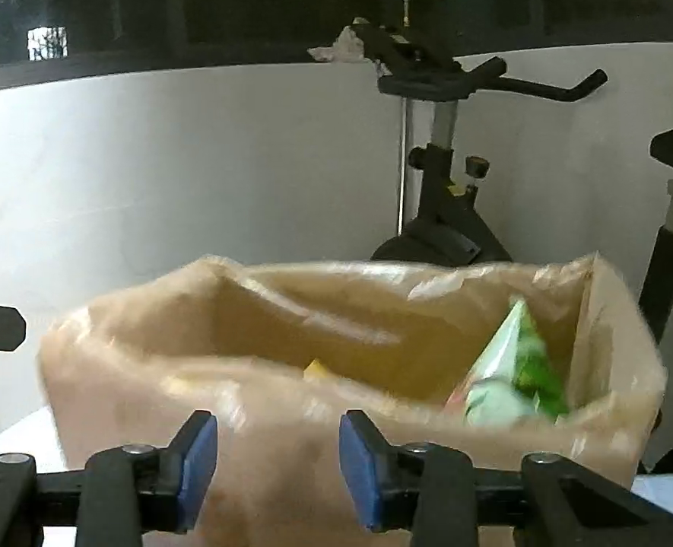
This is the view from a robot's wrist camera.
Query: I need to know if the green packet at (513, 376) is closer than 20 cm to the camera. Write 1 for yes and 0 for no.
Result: 0
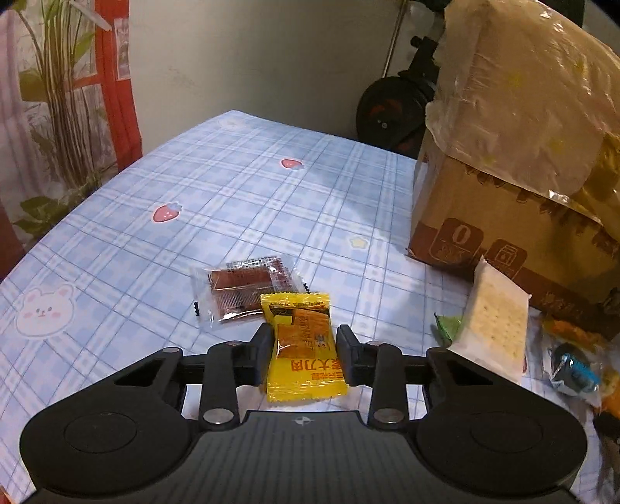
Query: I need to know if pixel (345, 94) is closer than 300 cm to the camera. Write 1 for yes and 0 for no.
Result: 1
